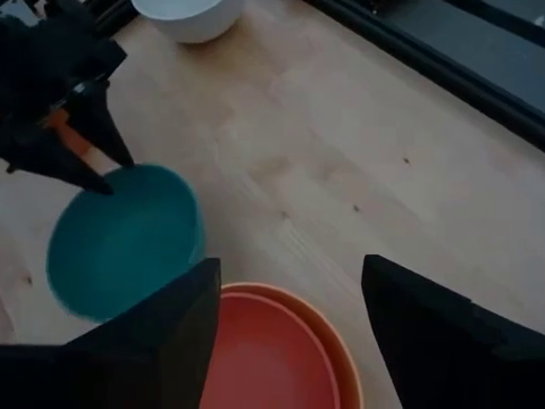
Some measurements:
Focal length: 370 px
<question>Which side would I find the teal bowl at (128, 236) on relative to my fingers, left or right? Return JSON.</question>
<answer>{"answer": "left"}</answer>
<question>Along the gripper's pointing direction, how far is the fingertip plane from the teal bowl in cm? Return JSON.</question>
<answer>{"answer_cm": 23.8}</answer>
